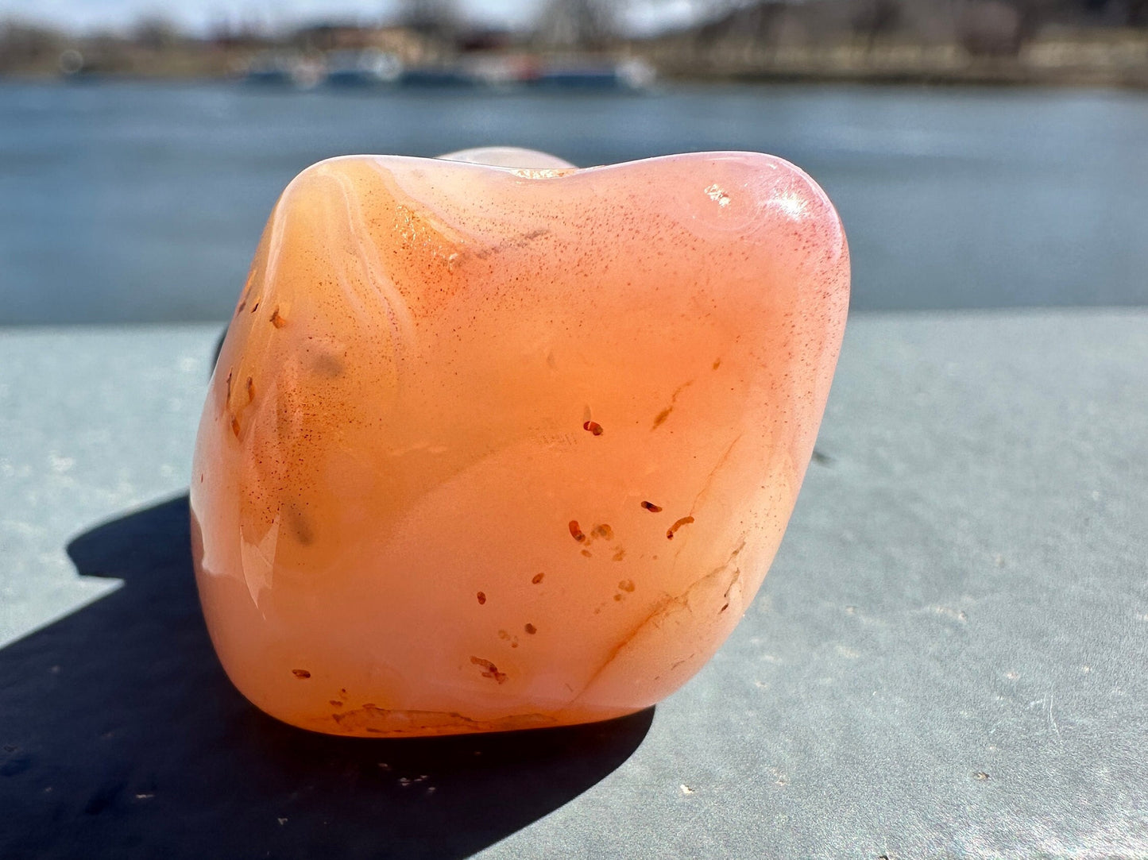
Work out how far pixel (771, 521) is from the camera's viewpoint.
The camera is 6.5 cm from pixel (771, 521).
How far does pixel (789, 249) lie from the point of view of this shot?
Estimated at 6.1 cm.
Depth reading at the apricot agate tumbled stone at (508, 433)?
I'd say 6.1 cm.
